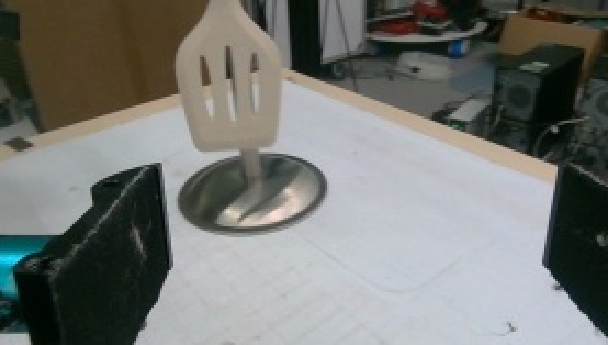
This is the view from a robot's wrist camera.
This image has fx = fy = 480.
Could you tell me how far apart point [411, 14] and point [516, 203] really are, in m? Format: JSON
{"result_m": 2.871}

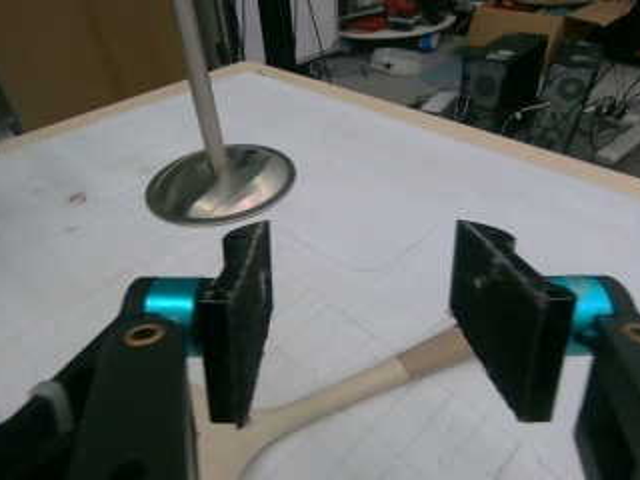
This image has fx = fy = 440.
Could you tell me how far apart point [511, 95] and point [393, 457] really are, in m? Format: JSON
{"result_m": 1.690}

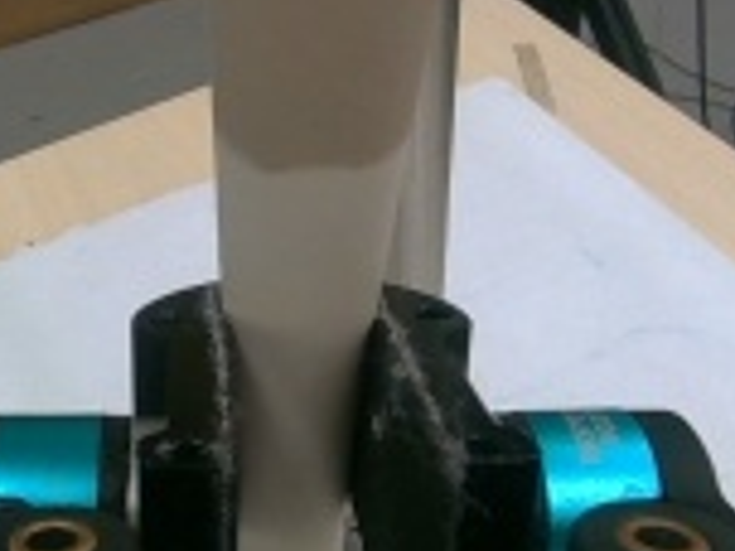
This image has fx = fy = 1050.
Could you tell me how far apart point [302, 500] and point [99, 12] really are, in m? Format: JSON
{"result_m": 2.019}

